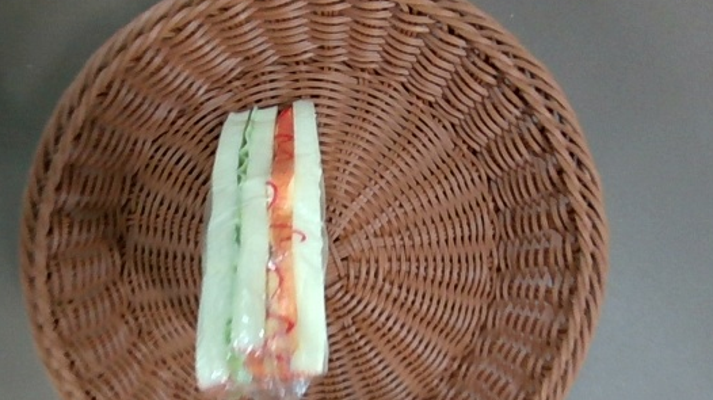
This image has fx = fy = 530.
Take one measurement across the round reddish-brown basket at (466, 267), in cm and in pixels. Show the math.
True size ~ 29.0 cm
Edge pixels: (35, 340), (588, 155)
Size in pixels = sqrt((588 - 35)**2 + (340 - 155)**2) = 583 px
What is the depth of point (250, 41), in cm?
26.6
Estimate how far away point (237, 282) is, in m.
0.209
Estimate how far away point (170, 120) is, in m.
0.286
